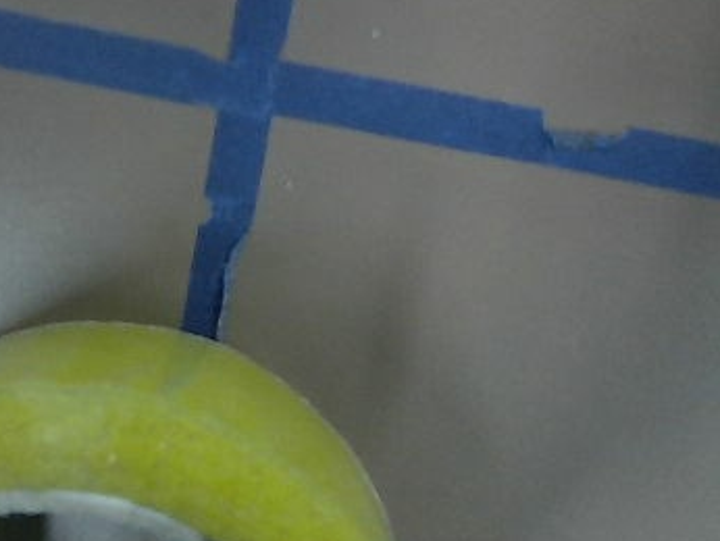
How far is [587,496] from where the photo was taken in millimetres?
194

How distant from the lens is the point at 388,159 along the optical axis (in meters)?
0.18

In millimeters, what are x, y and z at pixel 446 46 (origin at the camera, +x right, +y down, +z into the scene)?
(15, -40, 181)

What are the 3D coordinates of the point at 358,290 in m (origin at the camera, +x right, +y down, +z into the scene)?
(0.000, 0.004, 0.184)

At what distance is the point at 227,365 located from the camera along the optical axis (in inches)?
6.36

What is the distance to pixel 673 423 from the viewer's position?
0.19 m

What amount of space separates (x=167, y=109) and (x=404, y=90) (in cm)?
4.3

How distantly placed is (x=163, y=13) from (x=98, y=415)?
3.41 inches

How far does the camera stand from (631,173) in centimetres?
18.7

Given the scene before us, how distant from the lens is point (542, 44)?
0.18 metres

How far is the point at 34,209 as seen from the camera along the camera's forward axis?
17.7cm

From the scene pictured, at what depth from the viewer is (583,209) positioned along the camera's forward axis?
187 millimetres

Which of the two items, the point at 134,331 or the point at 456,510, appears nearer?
the point at 134,331

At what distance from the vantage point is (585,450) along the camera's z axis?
7.58 inches

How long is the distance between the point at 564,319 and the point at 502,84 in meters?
0.05

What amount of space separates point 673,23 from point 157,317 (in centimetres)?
10.9

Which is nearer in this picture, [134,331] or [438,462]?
[134,331]

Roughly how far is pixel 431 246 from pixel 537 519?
5.9 cm

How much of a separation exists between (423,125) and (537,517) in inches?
3.17

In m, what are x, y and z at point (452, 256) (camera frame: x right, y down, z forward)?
(0.017, -0.002, 0.185)
